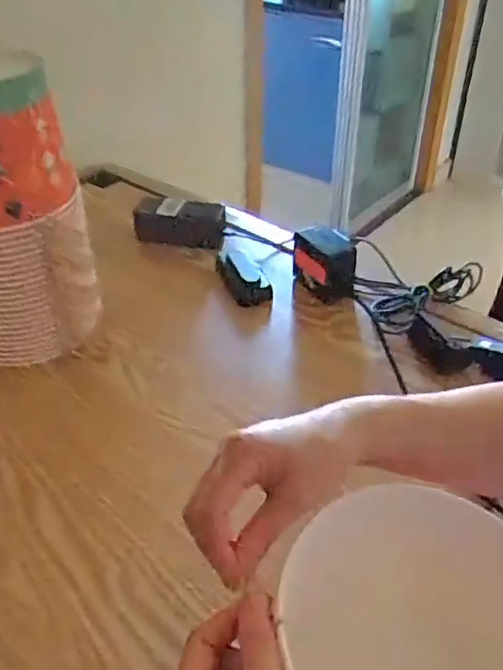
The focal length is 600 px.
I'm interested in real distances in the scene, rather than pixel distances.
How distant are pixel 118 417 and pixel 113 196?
0.53 metres

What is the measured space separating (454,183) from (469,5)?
827mm

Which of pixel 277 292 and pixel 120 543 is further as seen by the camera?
pixel 277 292

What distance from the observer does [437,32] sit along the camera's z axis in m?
2.03

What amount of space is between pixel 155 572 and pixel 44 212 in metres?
0.34

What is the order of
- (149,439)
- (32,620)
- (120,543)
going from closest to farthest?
(32,620)
(120,543)
(149,439)

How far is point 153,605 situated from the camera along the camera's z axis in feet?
1.54

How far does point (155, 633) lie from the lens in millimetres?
451

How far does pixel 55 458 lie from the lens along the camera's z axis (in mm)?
574

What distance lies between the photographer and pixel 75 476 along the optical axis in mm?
559

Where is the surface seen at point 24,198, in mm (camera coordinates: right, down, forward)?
(-214, -129, 556)

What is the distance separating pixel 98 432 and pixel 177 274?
262 millimetres

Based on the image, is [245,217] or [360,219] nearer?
[245,217]

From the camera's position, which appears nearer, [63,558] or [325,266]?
[63,558]

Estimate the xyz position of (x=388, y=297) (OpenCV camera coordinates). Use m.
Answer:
(0.168, -0.048, 0.741)

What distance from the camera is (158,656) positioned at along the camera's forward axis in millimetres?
439

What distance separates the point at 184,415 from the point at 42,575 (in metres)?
0.19

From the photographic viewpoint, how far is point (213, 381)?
65.3 cm

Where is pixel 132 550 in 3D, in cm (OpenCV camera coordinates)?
(-9.7, 17.3, 50.4)

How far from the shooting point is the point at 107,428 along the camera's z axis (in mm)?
602

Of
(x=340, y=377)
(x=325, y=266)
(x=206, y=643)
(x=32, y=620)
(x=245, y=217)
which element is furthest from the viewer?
(x=245, y=217)

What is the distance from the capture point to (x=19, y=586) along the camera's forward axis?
1.577ft

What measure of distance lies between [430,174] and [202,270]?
201.7 cm
